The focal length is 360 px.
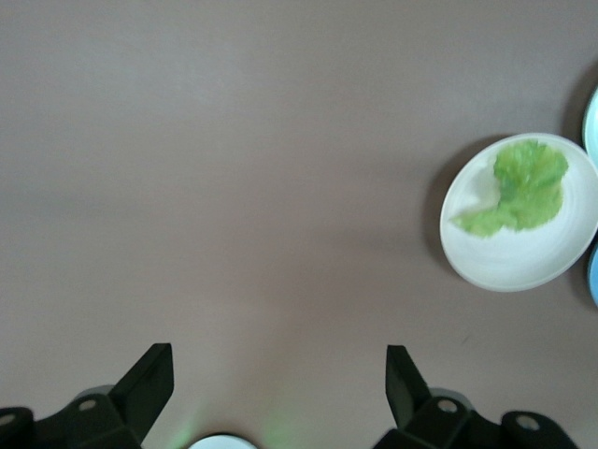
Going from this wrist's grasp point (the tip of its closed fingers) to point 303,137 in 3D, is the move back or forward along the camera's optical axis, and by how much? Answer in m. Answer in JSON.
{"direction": "forward", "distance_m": 0.336}

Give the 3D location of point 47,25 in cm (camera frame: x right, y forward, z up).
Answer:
(-32.6, 46.0, 25.9)

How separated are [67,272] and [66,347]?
140 mm

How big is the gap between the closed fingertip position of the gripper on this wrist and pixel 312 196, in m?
0.378

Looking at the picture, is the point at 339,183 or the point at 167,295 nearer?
the point at 339,183

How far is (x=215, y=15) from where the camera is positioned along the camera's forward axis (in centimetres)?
45.6

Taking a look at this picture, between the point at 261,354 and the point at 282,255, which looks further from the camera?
the point at 261,354

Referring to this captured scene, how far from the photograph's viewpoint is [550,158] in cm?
49.2

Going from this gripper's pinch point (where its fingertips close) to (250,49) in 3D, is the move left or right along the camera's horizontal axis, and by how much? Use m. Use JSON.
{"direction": "left", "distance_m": 0.056}

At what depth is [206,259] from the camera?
0.556m

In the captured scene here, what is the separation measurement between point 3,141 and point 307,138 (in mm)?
426

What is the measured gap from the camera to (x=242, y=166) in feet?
1.682

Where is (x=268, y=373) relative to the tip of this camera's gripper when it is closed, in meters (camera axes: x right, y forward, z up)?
(-0.047, 0.454, -0.186)

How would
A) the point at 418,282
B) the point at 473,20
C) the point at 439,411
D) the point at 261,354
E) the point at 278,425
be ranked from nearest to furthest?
1. the point at 439,411
2. the point at 473,20
3. the point at 418,282
4. the point at 261,354
5. the point at 278,425

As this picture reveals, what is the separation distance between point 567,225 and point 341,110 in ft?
1.214

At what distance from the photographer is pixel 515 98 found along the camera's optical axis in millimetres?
486

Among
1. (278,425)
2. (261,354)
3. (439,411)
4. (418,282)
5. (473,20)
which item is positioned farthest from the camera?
(278,425)

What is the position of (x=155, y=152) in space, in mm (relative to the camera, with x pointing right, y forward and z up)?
(-206, 508, 106)

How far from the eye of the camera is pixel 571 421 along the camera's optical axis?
0.648 meters

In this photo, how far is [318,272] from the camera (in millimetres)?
562

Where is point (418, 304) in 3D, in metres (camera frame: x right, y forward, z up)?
(0.186, 0.579, -0.121)

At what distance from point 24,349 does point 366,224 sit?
1.982 ft

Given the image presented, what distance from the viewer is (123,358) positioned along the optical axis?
61.0 cm

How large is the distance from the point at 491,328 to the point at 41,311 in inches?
28.93

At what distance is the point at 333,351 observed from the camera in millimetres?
605

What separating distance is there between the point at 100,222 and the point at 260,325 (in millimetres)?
292

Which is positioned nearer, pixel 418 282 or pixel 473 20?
pixel 473 20
